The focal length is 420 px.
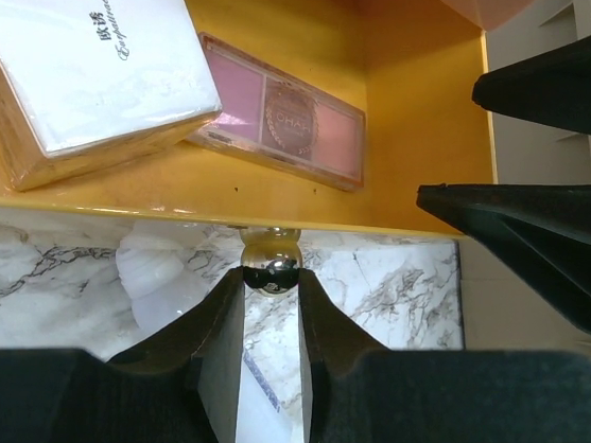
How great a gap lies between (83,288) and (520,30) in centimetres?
47.0

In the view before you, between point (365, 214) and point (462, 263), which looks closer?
point (365, 214)

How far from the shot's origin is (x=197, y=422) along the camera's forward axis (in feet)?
0.240

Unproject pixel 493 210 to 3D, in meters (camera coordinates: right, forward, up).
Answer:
(0.065, 0.137, 0.004)

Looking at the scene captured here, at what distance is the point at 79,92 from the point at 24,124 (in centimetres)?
1.5

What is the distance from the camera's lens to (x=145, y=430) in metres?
0.055

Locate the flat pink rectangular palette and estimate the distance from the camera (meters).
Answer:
(282,126), 0.200 meters

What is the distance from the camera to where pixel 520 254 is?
0.155 m

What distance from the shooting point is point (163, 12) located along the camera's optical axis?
12.2cm

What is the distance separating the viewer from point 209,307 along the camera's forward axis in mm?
105

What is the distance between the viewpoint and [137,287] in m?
0.226

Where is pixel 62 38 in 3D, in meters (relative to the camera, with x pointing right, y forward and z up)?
(-0.058, 0.102, 0.046)

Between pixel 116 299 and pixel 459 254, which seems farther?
pixel 459 254

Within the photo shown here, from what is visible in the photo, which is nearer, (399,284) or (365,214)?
(365,214)

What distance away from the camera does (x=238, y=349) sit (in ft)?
0.418

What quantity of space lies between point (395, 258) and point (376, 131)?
20.4cm

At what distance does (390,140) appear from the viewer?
0.237 meters

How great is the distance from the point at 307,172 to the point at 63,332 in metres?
0.159
